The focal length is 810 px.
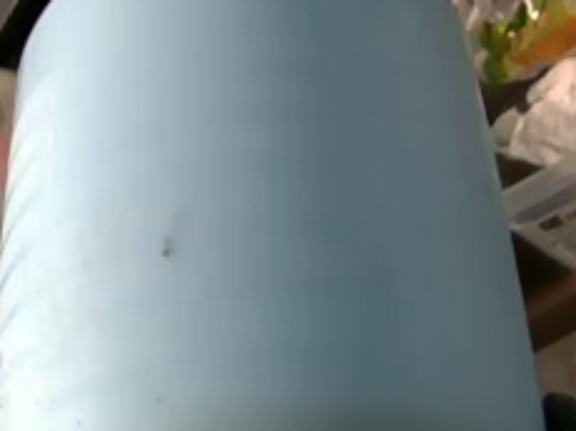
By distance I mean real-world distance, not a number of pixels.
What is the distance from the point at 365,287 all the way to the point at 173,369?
2.0cm

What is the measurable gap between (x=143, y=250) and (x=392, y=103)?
0.108 ft

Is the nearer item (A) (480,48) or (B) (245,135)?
(B) (245,135)

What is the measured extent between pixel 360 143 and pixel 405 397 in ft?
0.088

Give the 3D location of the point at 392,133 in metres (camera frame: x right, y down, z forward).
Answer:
(0.011, -0.009, 0.089)

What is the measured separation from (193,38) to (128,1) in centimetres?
1.1

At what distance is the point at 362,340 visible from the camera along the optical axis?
77 mm

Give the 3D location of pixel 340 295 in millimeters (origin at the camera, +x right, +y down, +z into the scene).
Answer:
(5, 8, 78)

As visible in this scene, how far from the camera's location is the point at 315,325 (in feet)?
0.250

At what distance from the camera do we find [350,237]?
81mm

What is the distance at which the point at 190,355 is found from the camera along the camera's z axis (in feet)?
0.243

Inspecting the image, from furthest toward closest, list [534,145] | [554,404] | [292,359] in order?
[534,145]
[554,404]
[292,359]

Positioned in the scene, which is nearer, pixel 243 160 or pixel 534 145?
pixel 243 160

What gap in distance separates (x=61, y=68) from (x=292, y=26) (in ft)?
0.095

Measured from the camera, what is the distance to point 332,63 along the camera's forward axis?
90 millimetres

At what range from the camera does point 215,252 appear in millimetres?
78

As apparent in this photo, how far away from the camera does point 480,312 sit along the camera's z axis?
87 mm

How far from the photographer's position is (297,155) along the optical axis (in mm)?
84

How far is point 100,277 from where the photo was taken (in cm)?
8.0

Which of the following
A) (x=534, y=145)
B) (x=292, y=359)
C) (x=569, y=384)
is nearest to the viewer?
(x=292, y=359)

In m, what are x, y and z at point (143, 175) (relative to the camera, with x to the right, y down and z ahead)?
(-0.015, -0.004, 0.083)

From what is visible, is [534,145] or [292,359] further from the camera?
[534,145]
